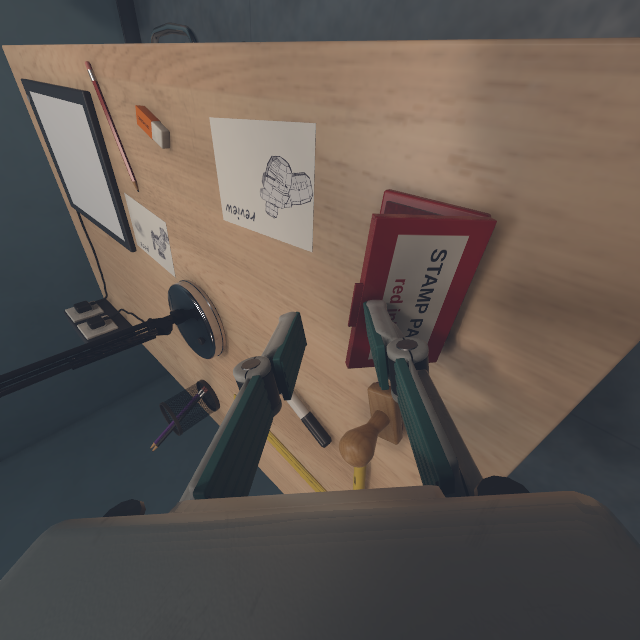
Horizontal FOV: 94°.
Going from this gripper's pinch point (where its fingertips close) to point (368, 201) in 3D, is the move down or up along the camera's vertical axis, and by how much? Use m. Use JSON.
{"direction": "up", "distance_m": 0.101}

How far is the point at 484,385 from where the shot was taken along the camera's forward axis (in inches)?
8.88

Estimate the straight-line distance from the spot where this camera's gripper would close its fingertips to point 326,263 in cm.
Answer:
12.7

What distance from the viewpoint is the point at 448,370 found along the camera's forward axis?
0.24 metres

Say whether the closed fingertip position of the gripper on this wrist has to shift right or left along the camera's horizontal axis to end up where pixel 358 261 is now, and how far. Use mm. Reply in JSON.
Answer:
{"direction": "right", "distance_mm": 26}

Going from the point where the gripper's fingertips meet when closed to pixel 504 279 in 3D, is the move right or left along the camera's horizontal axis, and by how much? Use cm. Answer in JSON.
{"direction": "right", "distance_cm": 10.9}

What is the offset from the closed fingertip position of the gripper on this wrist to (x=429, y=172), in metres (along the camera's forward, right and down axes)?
(0.019, 0.063, -0.105)

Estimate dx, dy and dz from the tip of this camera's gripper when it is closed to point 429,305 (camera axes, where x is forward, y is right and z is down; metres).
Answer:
(0.021, 0.064, -0.019)

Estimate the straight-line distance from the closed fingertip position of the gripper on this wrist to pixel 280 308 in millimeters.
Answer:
200

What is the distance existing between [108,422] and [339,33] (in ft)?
8.80

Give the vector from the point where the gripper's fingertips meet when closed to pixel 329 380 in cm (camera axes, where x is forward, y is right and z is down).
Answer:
(18.4, 0.4, 6.3)

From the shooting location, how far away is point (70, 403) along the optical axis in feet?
6.91

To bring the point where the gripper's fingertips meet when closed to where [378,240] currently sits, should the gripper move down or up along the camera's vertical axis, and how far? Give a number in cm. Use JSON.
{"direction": "up", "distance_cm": 5.3}

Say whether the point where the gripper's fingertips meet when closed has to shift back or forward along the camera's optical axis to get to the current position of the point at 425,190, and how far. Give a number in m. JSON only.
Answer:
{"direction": "forward", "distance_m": 0.025}

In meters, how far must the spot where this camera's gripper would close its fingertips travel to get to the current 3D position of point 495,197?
0.12

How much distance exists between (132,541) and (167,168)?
1.534 feet

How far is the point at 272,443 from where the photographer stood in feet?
1.81

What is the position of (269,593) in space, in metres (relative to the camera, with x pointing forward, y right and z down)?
(0.039, -0.007, 0.036)

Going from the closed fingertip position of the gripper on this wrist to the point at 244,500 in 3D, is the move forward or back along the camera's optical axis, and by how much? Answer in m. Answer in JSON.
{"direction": "back", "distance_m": 0.113}

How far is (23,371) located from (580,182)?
1.909ft
